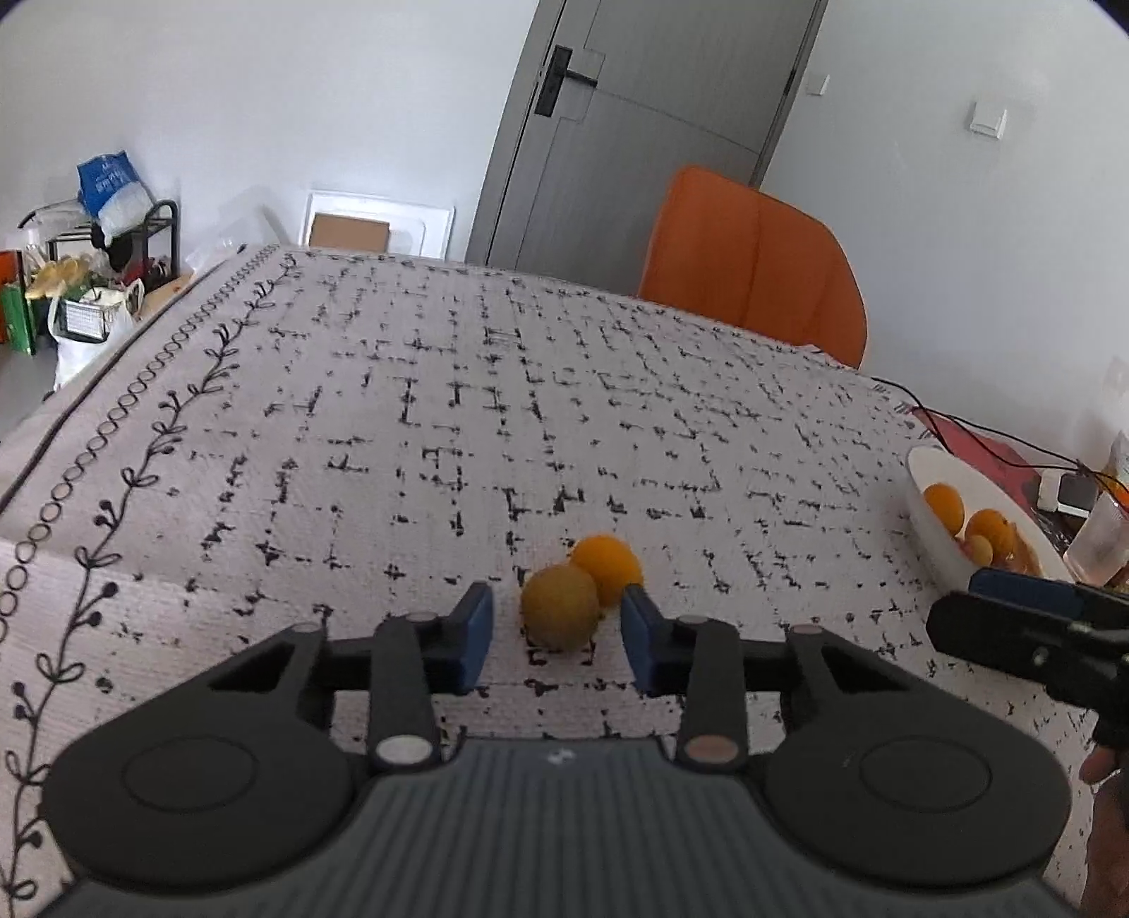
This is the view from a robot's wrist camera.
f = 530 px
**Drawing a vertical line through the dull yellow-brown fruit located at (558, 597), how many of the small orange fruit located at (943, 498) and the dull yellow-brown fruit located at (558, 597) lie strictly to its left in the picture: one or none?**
None.

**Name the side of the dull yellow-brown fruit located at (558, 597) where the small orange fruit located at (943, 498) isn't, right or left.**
Left.

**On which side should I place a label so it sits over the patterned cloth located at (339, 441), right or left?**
Left.

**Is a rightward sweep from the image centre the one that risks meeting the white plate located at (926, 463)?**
Yes.

